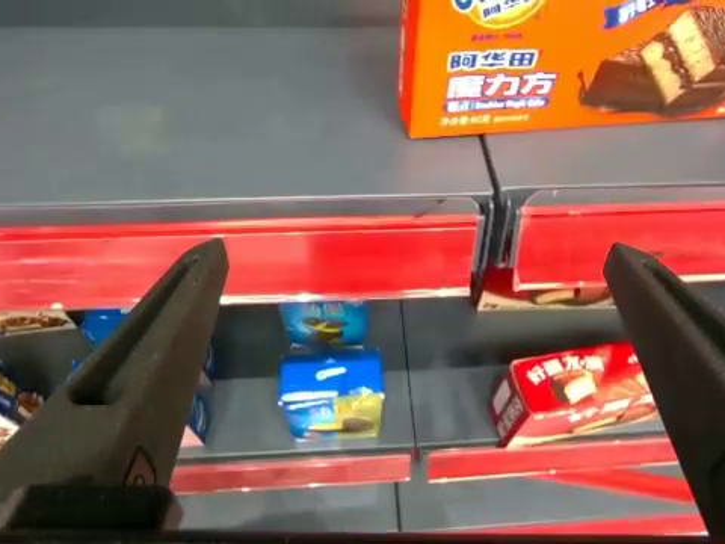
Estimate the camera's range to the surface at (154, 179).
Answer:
8.9 inches.
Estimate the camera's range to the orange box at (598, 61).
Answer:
8.4 inches.
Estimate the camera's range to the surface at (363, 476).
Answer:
22.9 inches.
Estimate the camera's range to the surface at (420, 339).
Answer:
25.3 inches.
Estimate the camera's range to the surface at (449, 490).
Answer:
24.3 inches.
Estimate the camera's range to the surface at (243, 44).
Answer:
11.3 inches.
